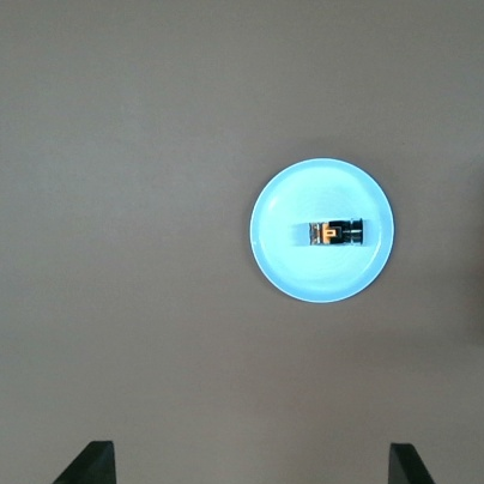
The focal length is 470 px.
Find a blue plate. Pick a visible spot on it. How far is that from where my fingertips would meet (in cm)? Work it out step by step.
Where the fingertips would meet: at (252, 468), depth ≈ 16.4 cm
Blue plate: at (316, 191), depth ≈ 60.7 cm
Ahead = object depth - fingertip depth = 60.7 - 16.4 = 44.3 cm
Right of the fingertips ≈ 5.6 cm
Down from the fingertips ≈ -19.5 cm
Distance = √(ahead² + right² + down²) = √(44.3² + 5.6² + (-19.5)²) = 48.7 cm
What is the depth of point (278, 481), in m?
0.682
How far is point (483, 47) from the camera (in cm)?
57.8
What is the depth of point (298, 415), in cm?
66.4
